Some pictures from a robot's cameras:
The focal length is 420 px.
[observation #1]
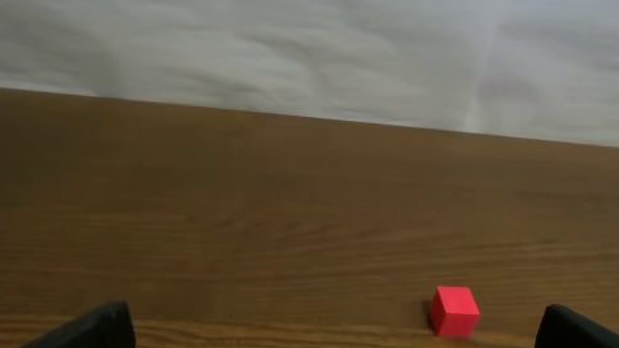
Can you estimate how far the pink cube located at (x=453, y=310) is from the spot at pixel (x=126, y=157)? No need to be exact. 39 cm.
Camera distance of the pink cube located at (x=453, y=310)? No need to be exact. 30 cm.
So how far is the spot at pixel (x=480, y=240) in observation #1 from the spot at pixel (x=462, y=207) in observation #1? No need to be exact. 6 cm.
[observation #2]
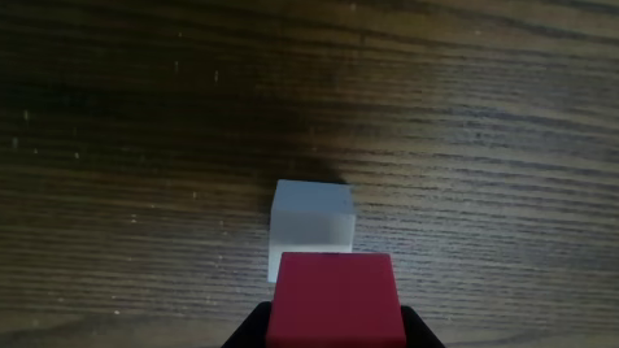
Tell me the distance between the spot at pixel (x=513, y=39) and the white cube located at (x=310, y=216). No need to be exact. 9 cm.
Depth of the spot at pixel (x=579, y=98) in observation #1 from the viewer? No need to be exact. 63 cm.
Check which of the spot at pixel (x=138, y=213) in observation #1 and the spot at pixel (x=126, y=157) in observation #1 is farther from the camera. The spot at pixel (x=126, y=157) in observation #1.
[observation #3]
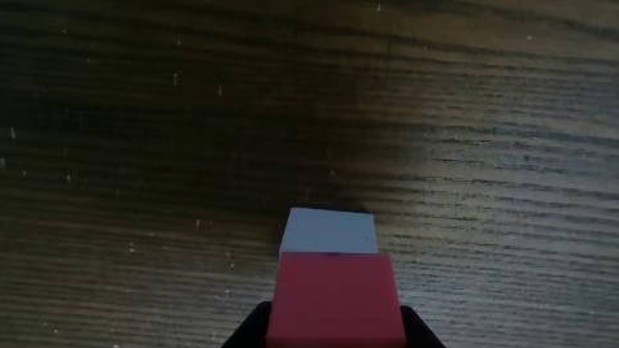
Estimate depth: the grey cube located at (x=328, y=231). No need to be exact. 12 cm.
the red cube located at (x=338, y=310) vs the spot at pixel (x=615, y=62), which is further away The spot at pixel (x=615, y=62).
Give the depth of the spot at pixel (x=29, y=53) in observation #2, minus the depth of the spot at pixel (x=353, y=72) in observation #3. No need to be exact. 2 cm.
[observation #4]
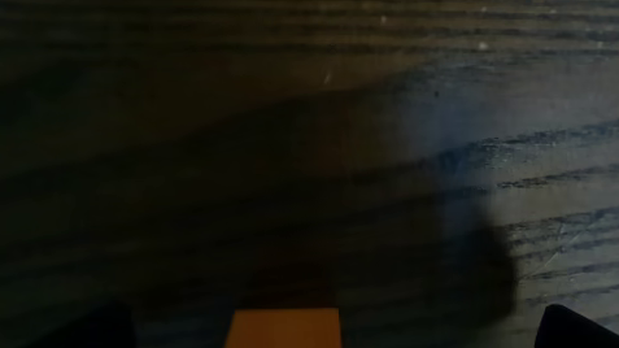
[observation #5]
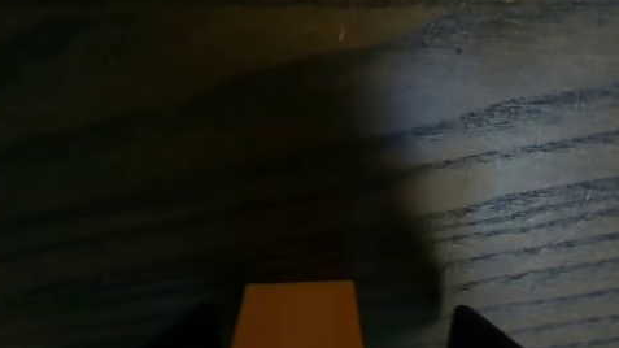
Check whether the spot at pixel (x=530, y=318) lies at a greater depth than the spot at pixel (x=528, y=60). Yes.
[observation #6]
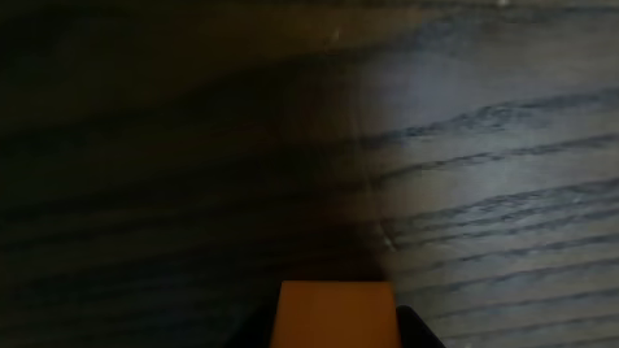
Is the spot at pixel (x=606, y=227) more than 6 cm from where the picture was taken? Yes.
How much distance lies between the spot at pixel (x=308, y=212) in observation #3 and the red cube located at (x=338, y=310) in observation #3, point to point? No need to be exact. 5 cm.
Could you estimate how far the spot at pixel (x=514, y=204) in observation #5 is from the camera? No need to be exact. 9 cm.
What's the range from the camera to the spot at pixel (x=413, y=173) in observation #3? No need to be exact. 12 cm.
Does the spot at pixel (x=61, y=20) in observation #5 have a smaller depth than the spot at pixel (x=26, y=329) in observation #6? Yes.
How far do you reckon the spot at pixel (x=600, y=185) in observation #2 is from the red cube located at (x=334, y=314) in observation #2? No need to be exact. 13 cm.
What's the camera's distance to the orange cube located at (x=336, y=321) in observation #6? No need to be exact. 8 cm.
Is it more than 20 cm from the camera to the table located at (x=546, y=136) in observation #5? No.
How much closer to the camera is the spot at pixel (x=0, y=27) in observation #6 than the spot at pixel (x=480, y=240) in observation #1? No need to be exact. 33 cm.
